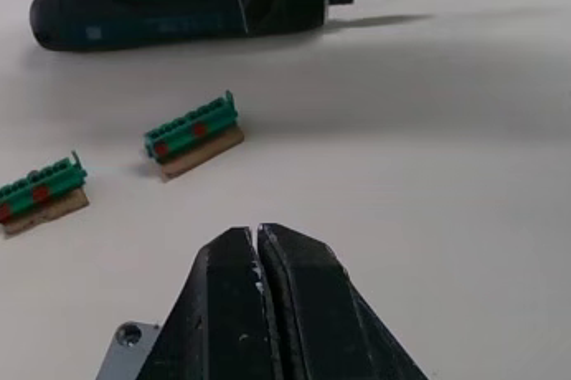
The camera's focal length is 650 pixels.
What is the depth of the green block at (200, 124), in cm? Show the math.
True size ≈ 4.8 cm
Endpoints: (147, 152), (235, 107)
Size in pixels = √((235 - 147)² + (152 - 107)²) = 99 px
Depth = focal length · true size / size in pixels = 650 · 4.8 / 99 = 31.5 cm
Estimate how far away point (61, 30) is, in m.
0.36
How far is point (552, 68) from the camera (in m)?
0.32
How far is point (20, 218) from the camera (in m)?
0.29
